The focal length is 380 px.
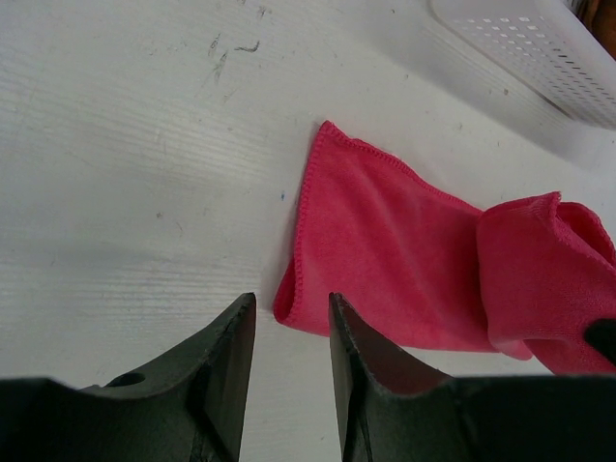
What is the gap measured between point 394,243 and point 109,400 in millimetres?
262

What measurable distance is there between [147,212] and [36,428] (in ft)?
0.619

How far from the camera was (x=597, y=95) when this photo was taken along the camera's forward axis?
1.006 feet

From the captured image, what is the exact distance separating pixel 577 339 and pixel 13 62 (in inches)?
12.36

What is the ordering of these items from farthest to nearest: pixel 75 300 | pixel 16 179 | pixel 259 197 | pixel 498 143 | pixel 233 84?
1. pixel 498 143
2. pixel 259 197
3. pixel 233 84
4. pixel 75 300
5. pixel 16 179

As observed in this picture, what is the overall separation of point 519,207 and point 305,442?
242mm

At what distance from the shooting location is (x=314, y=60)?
24.3 centimetres

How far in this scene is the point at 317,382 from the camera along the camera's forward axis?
0.955 feet

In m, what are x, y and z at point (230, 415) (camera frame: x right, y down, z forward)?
(-0.019, 0.045, 0.092)

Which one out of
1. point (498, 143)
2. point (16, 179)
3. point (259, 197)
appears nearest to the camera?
point (16, 179)

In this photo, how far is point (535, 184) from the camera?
0.400m

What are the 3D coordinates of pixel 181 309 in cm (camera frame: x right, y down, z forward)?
(-7.6, 4.7, 22.6)

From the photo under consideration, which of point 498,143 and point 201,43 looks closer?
point 201,43

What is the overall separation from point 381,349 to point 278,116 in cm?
18.2

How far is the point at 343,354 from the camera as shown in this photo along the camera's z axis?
8.8 cm

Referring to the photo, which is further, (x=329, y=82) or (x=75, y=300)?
(x=329, y=82)

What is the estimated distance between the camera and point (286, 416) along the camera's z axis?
0.282 metres

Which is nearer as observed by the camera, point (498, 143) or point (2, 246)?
point (2, 246)

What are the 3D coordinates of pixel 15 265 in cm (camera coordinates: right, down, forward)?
(-14.0, 1.6, 18.1)

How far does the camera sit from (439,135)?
12.32 inches

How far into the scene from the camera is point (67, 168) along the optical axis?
185 millimetres

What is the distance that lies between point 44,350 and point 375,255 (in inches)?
8.37

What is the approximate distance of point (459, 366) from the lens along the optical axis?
387 mm
